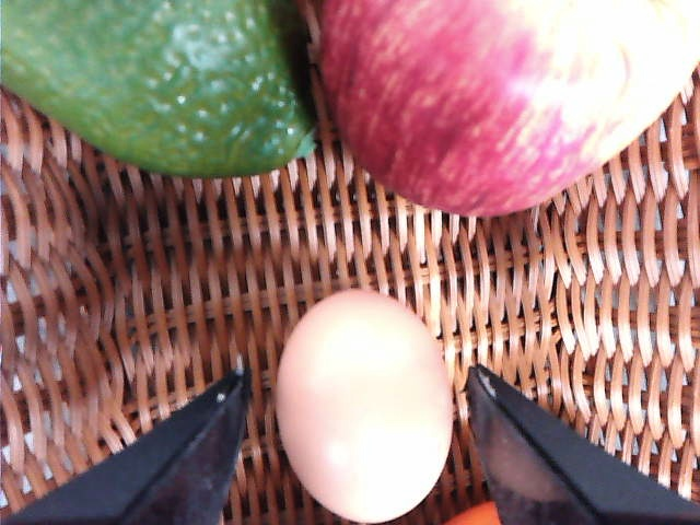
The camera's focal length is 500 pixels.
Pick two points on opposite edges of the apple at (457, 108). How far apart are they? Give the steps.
True size ≈ 6.1 cm
Endpoints: (331, 108), (667, 108)
Apparent size = 667 − 331 = 336 px
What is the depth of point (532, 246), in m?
0.150
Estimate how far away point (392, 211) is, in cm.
14.4
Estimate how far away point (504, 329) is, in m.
0.153
